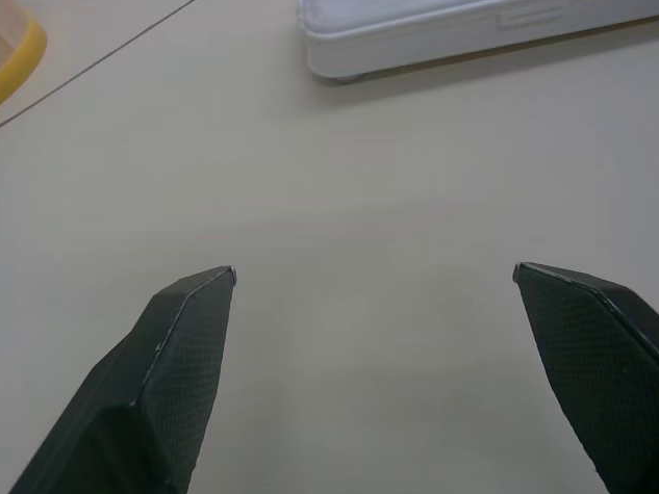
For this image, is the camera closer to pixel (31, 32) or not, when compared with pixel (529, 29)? no
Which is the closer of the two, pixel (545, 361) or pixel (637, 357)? pixel (637, 357)
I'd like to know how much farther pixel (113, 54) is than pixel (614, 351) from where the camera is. 21.1 centimetres
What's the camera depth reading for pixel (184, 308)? 7.0 centimetres
